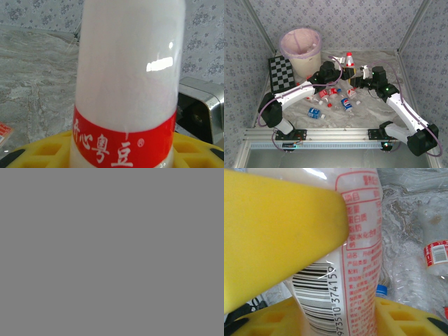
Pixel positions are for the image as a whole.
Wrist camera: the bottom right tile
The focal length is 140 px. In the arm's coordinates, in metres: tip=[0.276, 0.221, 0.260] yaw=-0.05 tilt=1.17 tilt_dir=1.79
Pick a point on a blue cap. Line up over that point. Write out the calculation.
Blue cap: pixel (382, 289)
Spot straight below the gripper: (407, 335)
Offset right in the image ≈ -0.017 m
Offset up in the image ≈ 0.080 m
Image right, in the arm's axes = (cos(yaw), sin(yaw)) = (cos(-0.05), sin(-0.05)) = (0.999, -0.050)
Image up, in the arm's axes = (-sin(yaw), cos(yaw)) = (0.050, 0.999)
Move = offset right × image right + offset up × image up = -0.017 × (0.999, -0.050) + 0.080 × (0.050, 0.999) = (-0.013, 0.081) m
New position = tip + move = (0.276, 0.221) + (-0.013, 0.081) = (0.263, 0.302) m
Distance to move = √((-0.013)² + 0.081²) = 0.082 m
Lined up before moving (within 0.02 m)? 0.082 ≥ 0.02, so no
